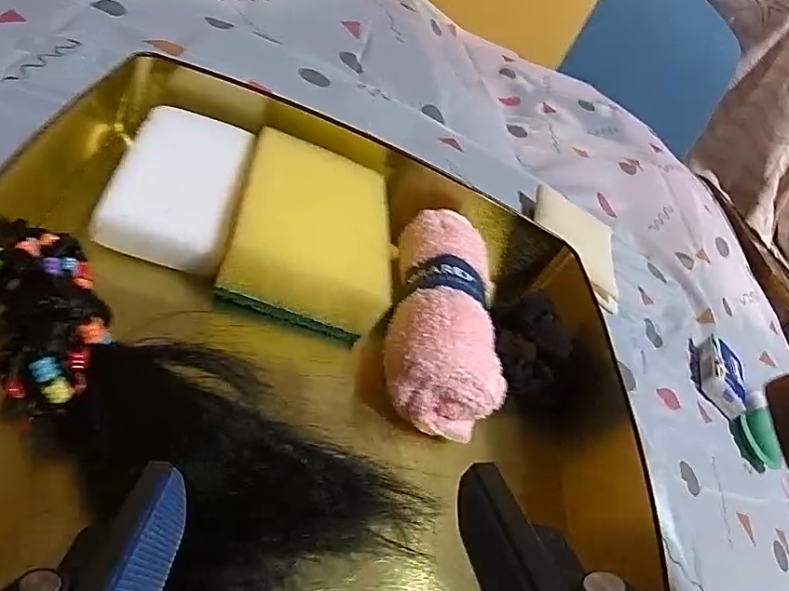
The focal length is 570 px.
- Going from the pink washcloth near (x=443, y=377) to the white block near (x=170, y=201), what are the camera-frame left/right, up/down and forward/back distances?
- left 112 mm, up 73 mm, forward 15 mm
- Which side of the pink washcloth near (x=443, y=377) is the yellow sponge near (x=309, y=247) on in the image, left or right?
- left
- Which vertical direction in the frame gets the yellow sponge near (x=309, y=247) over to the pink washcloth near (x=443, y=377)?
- down
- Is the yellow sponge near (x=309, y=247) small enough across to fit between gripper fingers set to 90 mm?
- yep
